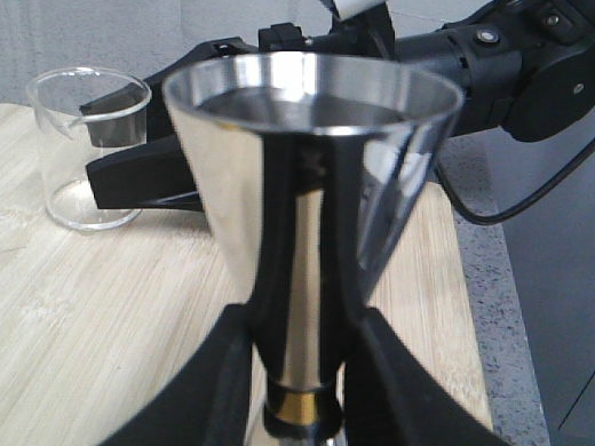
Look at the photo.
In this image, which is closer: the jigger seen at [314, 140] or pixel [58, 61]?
jigger seen at [314, 140]
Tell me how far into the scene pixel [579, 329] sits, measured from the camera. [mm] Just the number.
936
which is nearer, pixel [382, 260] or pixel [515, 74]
pixel [382, 260]
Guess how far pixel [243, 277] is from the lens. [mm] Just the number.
96
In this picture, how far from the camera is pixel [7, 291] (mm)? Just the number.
226
